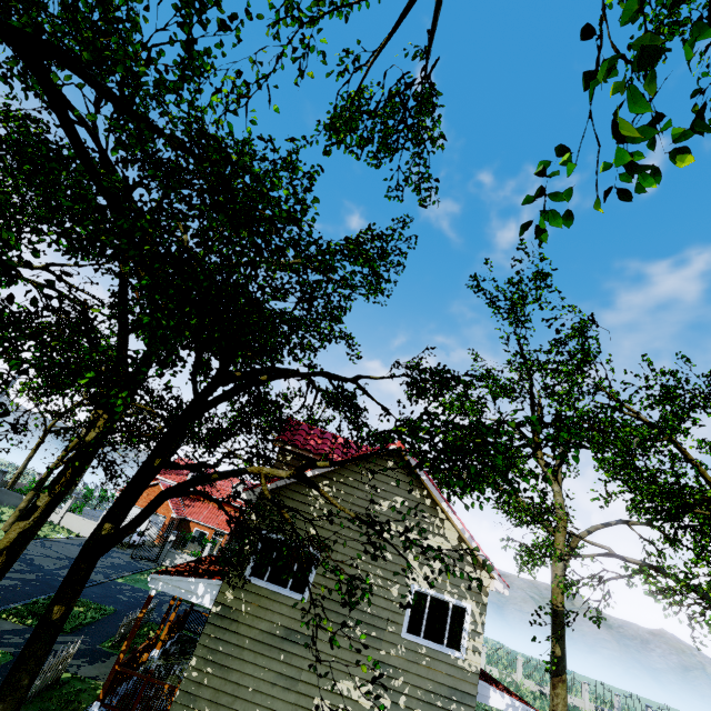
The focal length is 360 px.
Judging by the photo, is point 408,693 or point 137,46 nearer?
point 137,46

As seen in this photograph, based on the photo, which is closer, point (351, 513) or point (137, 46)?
point (351, 513)

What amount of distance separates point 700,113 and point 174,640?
825 inches

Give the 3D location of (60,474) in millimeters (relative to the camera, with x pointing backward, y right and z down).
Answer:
(-10773, -8939, 3619)

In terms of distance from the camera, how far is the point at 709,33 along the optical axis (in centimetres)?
347

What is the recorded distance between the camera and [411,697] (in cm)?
1002

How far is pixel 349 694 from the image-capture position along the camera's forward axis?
32.2ft

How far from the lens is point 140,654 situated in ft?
36.8

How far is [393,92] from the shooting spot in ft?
55.5

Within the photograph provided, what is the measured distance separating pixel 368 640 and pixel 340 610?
1.12 metres

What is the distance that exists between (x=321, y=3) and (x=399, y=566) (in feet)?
59.7

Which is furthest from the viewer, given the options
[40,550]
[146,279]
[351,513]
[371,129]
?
[40,550]

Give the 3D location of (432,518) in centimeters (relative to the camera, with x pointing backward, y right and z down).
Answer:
(-1215, 264, 556)

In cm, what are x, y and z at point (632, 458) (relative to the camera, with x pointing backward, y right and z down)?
(-1388, 1082, 401)

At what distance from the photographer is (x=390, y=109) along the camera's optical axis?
688 inches

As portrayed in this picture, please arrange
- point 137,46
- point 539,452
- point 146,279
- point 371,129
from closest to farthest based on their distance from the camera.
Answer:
1. point 146,279
2. point 137,46
3. point 371,129
4. point 539,452

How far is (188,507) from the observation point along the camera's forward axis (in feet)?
143

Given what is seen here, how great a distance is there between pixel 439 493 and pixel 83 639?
14.5m

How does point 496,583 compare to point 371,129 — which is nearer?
point 496,583

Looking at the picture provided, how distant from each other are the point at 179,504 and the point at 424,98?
45911 millimetres

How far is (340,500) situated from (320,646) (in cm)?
391

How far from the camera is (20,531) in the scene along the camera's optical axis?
35.6ft

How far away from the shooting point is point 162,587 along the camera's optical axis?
10258 mm
